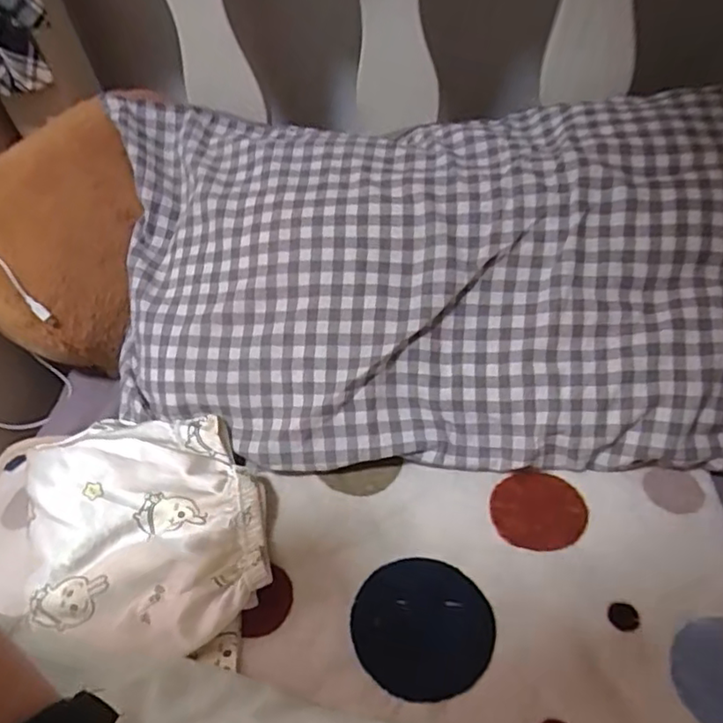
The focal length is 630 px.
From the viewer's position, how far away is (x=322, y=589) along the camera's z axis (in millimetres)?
497

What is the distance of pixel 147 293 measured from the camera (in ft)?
2.04

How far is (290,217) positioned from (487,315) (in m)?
0.20

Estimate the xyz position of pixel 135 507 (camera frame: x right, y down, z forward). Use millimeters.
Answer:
(-205, 133, 552)

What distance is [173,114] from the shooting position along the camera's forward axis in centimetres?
71.6

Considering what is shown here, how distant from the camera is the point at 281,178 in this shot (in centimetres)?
64.4

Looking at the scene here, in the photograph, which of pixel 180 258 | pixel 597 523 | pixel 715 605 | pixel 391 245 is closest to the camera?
pixel 715 605

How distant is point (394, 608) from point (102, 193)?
508 mm

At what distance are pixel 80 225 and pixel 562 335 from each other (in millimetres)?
458

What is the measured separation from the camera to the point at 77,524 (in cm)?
53.7

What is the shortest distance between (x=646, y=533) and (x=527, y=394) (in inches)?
5.79

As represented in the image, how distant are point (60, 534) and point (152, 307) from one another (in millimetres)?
225

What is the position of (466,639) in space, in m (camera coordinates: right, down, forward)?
(0.080, 0.215, 0.462)

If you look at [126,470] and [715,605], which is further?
[126,470]

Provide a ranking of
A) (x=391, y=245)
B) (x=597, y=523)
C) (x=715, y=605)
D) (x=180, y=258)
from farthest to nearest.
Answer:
(x=180, y=258) → (x=391, y=245) → (x=597, y=523) → (x=715, y=605)

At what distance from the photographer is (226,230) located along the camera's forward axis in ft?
2.04

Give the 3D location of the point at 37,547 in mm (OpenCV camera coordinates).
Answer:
(-285, 164, 530)

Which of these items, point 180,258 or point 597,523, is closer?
point 597,523

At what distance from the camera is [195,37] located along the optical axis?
73.4cm

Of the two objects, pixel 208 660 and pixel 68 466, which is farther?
pixel 68 466

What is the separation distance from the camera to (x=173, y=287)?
0.63 metres

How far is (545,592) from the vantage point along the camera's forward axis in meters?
0.47

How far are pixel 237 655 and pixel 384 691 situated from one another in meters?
0.12
